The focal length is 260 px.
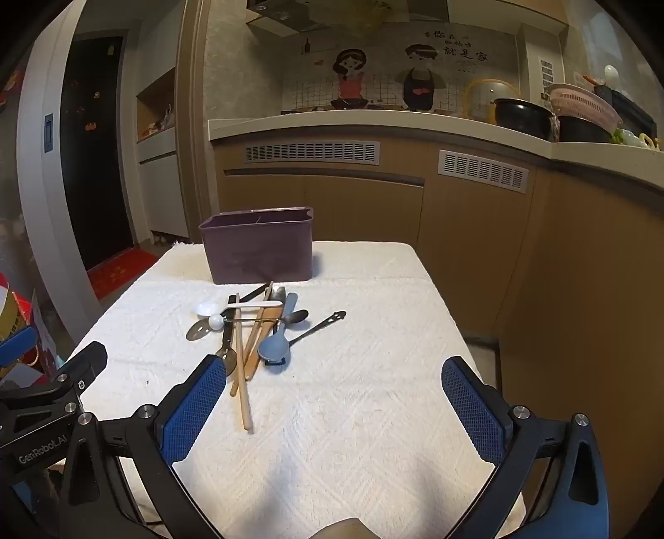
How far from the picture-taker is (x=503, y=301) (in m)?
0.787

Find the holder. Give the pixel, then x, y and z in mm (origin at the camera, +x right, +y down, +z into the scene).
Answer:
(259, 249), at (-116, -50, 393)

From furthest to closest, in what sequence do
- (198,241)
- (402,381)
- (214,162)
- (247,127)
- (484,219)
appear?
(198,241)
(214,162)
(247,127)
(484,219)
(402,381)

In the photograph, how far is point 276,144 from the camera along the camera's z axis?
2.898ft

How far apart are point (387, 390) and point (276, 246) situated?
26.8 centimetres

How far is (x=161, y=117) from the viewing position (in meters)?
1.541

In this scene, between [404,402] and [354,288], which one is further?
[354,288]

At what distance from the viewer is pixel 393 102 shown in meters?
1.085

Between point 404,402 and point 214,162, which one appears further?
point 214,162

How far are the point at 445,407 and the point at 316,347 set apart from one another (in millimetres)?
166

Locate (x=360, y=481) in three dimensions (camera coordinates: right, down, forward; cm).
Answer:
(2.3, 16.6, 16.2)

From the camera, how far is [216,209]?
1.157m

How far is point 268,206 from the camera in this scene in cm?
104.1

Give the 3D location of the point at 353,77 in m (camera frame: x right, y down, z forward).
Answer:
(0.114, -1.134, 1.086)

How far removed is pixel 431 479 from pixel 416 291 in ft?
0.970

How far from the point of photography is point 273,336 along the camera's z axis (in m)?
0.306

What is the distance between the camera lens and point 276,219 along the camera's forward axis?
44.4 cm

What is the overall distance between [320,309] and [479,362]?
83.9 cm
